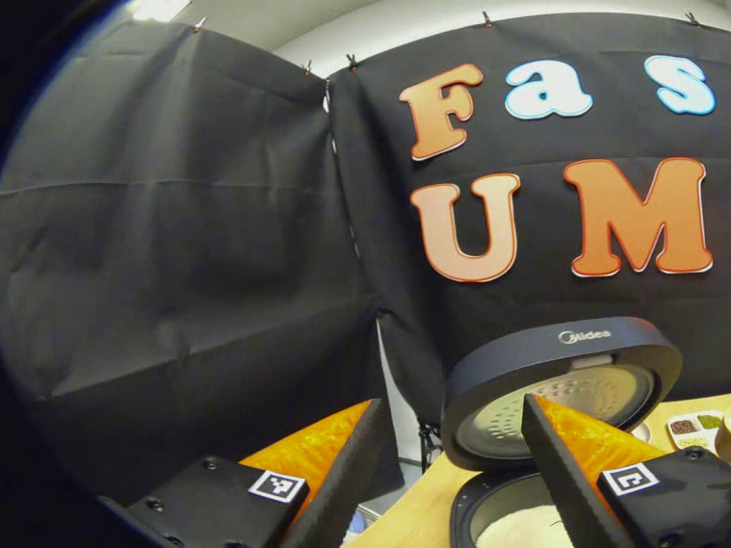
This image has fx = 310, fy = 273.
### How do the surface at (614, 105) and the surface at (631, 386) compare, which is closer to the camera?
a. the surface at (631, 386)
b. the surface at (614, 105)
a. the surface at (631, 386)

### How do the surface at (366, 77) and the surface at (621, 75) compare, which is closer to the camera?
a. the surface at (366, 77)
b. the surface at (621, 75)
b. the surface at (621, 75)

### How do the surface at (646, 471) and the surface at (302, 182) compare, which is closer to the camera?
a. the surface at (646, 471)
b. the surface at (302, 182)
a. the surface at (646, 471)

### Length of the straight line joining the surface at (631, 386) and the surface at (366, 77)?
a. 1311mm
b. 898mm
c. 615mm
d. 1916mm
a. 1311mm

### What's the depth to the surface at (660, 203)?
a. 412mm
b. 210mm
a. 412mm

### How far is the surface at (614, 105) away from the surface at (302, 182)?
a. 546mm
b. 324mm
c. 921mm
c. 921mm

